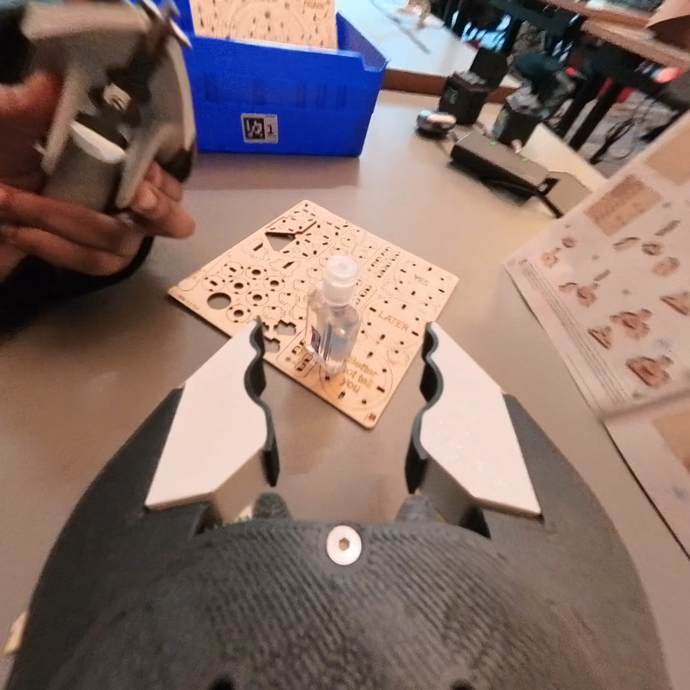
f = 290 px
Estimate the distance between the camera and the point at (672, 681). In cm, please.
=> It's about 14.5 centimeters away.
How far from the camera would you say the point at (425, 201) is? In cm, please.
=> Roughly 36.2 centimeters.
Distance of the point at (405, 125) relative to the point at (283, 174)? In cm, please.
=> 27.6 centimeters
